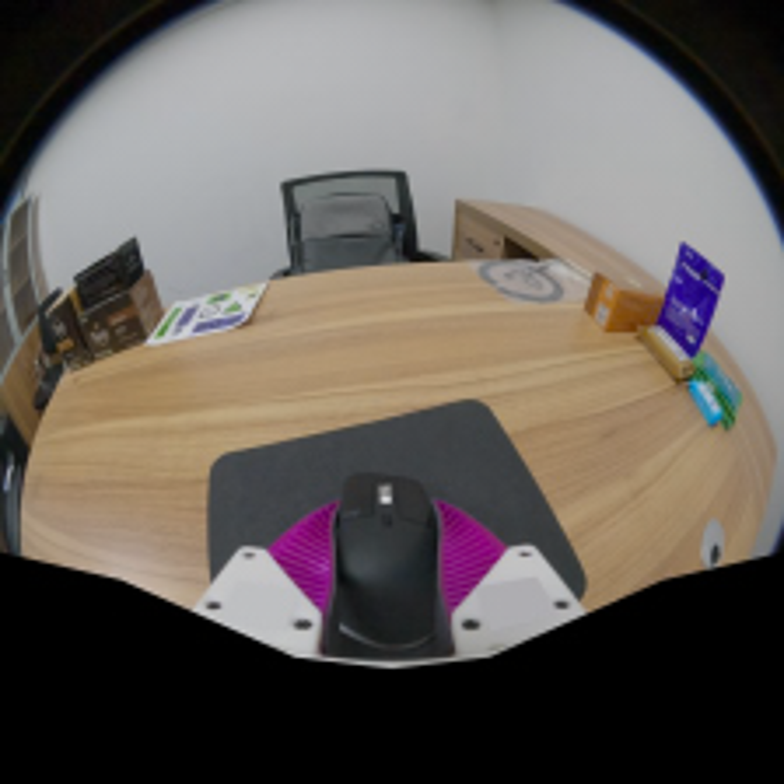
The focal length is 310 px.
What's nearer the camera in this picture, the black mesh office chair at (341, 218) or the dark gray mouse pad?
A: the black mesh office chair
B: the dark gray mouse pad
B: the dark gray mouse pad
